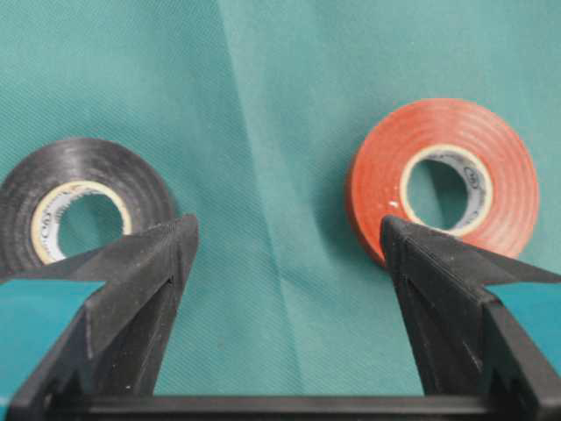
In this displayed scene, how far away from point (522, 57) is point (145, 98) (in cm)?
16.5

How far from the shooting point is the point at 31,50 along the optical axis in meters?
0.232

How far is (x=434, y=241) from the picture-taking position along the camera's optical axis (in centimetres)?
12.8

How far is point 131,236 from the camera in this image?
140 millimetres

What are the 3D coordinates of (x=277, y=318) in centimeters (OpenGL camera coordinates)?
(0.2, -4.5, -22.5)

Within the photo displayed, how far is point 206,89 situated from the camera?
0.769ft

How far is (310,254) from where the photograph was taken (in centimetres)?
22.9

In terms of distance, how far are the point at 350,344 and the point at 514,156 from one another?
3.91 inches

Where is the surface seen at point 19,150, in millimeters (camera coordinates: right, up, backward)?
(-103, 23, -227)

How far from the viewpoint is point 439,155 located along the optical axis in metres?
0.224

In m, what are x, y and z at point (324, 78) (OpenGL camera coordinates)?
(0.023, 0.055, -0.238)

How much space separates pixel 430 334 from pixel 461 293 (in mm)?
35

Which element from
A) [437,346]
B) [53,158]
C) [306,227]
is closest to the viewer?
[437,346]

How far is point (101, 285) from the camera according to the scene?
4.19 inches

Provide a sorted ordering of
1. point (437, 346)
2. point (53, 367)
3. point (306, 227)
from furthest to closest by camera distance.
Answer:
point (306, 227) → point (437, 346) → point (53, 367)

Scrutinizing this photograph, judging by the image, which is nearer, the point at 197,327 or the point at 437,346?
the point at 437,346

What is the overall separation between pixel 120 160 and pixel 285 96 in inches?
2.90

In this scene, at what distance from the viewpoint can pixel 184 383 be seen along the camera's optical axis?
0.220 metres

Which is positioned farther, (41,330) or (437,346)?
(437,346)

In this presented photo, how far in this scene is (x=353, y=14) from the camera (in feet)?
0.793

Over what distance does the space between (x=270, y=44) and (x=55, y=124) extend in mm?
96

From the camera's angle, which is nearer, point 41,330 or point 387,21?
point 41,330

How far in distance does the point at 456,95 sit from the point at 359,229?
7.7cm
